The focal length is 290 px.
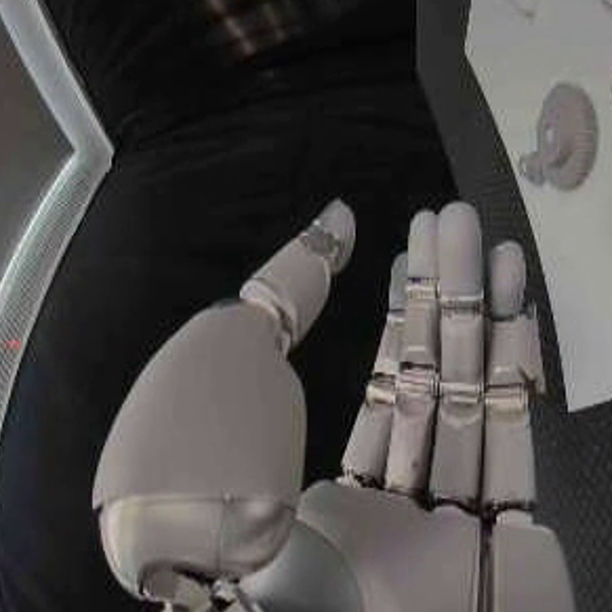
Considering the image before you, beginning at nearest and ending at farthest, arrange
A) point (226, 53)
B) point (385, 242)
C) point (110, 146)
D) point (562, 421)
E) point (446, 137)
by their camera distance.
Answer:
point (562, 421) → point (446, 137) → point (385, 242) → point (226, 53) → point (110, 146)

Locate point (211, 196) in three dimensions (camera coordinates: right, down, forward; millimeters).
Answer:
(-368, -339, 1062)

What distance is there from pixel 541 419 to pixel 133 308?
1165 mm

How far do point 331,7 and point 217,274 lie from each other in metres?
0.916

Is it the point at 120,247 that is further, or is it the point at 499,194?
the point at 120,247

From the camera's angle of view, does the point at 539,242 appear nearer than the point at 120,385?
Yes

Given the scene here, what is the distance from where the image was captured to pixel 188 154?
123.7 cm

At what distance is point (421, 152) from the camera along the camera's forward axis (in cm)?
86.1

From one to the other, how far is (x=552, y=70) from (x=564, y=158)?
6.0 cm

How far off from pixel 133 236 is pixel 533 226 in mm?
1360

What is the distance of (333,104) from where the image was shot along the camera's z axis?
3.506ft

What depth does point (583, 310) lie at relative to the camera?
0.139m

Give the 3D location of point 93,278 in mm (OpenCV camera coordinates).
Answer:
(-993, -110, 1147)

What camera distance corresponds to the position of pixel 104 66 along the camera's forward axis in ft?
3.754

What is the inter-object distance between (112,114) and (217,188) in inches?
43.29

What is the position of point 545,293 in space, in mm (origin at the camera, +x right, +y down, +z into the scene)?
(202, -11, 191)

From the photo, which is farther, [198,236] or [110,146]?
[110,146]

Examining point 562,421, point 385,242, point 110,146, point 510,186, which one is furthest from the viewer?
point 110,146

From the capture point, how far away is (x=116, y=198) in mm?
1331

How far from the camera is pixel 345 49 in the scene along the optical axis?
103.3 centimetres

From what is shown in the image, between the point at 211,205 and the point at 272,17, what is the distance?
66.8 centimetres

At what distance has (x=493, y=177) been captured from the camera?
269mm

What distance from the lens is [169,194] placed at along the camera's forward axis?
1.165 meters
